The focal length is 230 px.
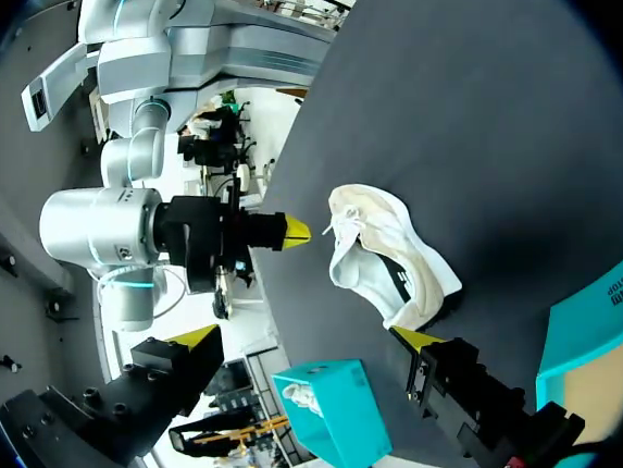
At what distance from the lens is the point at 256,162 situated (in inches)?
130.45

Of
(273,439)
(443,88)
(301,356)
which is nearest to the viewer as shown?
(443,88)

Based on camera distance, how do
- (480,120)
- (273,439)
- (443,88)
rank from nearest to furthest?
(480,120), (443,88), (273,439)

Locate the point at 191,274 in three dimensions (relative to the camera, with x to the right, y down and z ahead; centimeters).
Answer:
(-11.2, 3.7, 19.2)

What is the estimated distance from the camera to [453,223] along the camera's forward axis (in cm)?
27.6

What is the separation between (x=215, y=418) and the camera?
61.04 inches

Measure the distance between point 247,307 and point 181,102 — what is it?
2.988 metres

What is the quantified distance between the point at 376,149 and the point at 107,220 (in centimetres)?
41.8

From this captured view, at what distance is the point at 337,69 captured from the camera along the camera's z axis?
0.425 m

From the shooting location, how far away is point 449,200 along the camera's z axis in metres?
0.278

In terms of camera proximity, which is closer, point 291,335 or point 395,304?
point 395,304

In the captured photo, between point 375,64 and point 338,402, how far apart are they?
69.4 cm

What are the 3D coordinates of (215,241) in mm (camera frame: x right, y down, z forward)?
(-92, 6, 207)

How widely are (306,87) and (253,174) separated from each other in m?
2.509

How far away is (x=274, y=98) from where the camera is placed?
8.373 feet

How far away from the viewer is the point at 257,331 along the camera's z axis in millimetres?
3012

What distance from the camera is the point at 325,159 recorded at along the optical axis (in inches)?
20.49

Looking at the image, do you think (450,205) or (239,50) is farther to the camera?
(239,50)

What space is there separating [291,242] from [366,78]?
13.68 inches

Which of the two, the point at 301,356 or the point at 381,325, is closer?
the point at 381,325

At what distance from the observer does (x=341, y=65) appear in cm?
41.2

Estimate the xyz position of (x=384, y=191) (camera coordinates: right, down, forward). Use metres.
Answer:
(0.127, -0.075, 0.383)

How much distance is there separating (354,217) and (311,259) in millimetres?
327
